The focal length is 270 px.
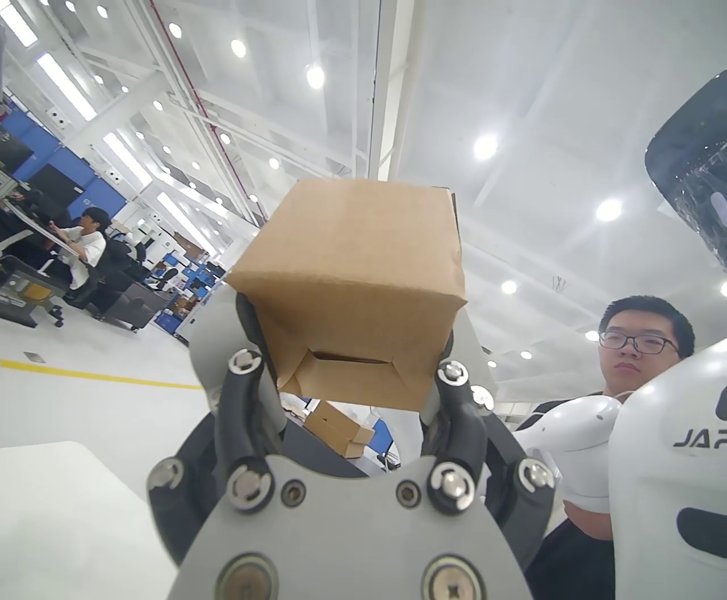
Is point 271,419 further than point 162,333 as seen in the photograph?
No

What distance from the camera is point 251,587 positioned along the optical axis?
0.045 meters

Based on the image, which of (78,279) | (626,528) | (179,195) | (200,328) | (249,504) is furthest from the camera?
(179,195)

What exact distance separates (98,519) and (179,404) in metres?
2.911

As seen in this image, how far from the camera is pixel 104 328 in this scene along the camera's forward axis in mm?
3472

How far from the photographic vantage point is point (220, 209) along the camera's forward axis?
21.530 ft

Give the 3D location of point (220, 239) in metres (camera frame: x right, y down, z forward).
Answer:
(-3.349, -1.614, 6.695)

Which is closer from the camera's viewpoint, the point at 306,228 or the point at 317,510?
the point at 317,510

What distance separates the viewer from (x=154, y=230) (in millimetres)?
3849

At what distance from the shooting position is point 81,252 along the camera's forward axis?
2.411 metres

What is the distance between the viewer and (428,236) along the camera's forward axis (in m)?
0.105

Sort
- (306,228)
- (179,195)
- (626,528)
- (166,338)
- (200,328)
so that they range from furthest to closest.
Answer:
(179,195) → (166,338) → (626,528) → (306,228) → (200,328)

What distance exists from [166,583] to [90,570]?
0.407 feet

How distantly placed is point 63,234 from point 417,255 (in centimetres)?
343.5

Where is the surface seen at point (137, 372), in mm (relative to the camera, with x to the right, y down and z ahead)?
(-2406, 754, 2901)

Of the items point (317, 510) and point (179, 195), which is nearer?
point (317, 510)

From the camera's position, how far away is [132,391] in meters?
2.441

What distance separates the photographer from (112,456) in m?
1.520

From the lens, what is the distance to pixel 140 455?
171.9 cm

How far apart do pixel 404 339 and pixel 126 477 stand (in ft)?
7.005

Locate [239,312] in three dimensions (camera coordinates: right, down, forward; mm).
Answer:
(-39, 3, 91)

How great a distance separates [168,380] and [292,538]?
4081mm

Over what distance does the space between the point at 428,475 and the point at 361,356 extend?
54 millimetres
